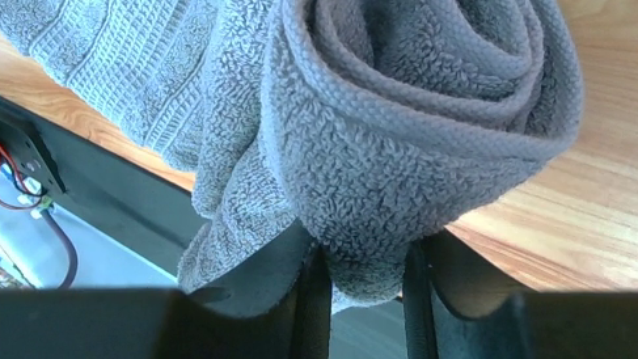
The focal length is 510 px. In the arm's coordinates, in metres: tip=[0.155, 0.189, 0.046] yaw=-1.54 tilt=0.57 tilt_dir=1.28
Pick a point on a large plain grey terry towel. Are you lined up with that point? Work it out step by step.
Large plain grey terry towel: at (292, 3)
Spot straight below the gripper: (421, 134)
Gap right in the picture ≈ -0.003 m
Gap up in the picture ≈ 0.070 m
Picture right, in the arm's axes = (cos(yaw), sin(yaw)) = (cos(-1.54), sin(-1.54)) = (0.031, -1.000)
Picture up, in the arm's axes = (-sin(yaw), cos(yaw)) = (1.000, 0.031)
Move = gap right × picture right + gap up × picture up = -0.003 × (0.031, -1.000) + 0.070 × (1.000, 0.031) = (0.070, 0.005) m
Target = tip + move = (0.155, 0.189) + (0.070, 0.005) = (0.225, 0.194) m
Distance to move = √(0.070² + 0.005²) = 0.070 m
Lined up (within 0.02 m)? 0.070 ≥ 0.02, so no
